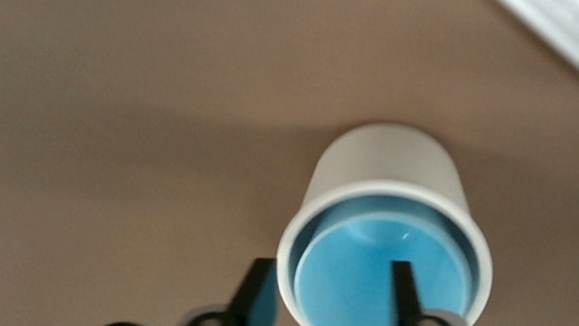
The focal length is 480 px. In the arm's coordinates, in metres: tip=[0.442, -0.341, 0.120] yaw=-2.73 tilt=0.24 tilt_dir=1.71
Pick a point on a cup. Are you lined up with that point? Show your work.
Cup: pixel (383, 201)
Going straight down, the gripper lands at: (357, 160)
Error right in the picture: about 0.017 m
Error up in the picture: about 0.017 m (measured parallel to the ground, though from here the point appears below the landing spot)
Picture right, in the arm's axes = (cos(yaw), sin(yaw)) = (cos(-2.73), sin(-2.73)) = (-0.916, -0.400)
Picture up, in the arm's axes = (-sin(yaw), cos(yaw)) = (0.400, -0.916)
Move = error right * picture right + error up * picture up = 0.017 * (-0.916, -0.400) + 0.017 * (0.400, -0.916) = (-0.009, -0.022) m
Goal = tip + move = (0.442, -0.341) + (-0.009, -0.022) = (0.433, -0.363) m
Length of the move = sqrt((-0.009)^2 + (-0.022)^2) = 0.024 m
Lined up (within 0.02 m)? 0.024 >= 0.02, so no
